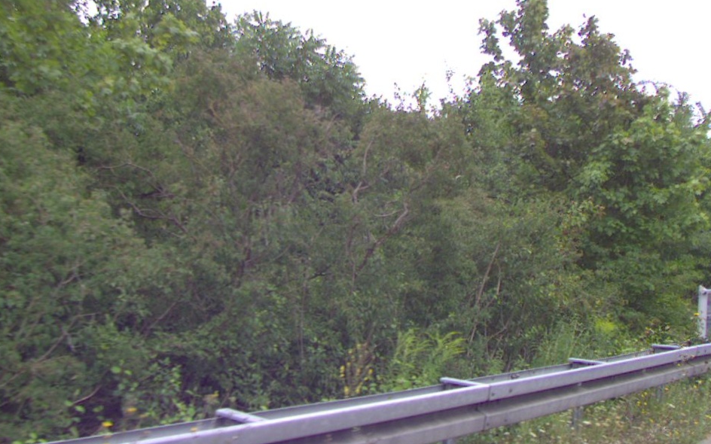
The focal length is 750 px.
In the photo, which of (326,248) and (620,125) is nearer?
(326,248)

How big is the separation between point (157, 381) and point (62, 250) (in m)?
1.34

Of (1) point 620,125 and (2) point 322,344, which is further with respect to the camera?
(1) point 620,125

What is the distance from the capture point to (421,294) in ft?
31.3

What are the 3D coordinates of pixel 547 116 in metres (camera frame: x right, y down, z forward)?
(4.14, -2.20, 17.08)

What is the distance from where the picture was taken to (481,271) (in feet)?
32.4

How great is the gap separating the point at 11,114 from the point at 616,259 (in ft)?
36.7

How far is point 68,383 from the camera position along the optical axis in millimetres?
5610

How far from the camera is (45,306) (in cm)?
631

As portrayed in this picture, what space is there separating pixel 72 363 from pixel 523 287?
255 inches

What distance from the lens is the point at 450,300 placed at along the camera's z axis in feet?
30.2

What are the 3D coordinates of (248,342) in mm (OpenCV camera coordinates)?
(-1111, 1190, 7591)

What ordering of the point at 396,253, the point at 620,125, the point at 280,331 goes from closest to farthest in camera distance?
the point at 280,331 < the point at 396,253 < the point at 620,125

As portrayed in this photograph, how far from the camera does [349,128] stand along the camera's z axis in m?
7.28

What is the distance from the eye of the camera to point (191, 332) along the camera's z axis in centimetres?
675

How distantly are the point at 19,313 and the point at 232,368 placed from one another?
1919 mm

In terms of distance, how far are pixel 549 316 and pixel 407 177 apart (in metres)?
4.56

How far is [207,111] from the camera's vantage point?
301 inches

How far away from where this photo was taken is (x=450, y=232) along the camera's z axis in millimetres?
9278

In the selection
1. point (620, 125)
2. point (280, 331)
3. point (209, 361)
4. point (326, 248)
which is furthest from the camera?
point (620, 125)

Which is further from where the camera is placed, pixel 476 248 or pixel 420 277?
pixel 476 248

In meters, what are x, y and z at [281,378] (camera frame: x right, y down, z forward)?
(-0.80, 1.62, 7.92)

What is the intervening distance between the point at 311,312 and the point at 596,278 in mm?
7503
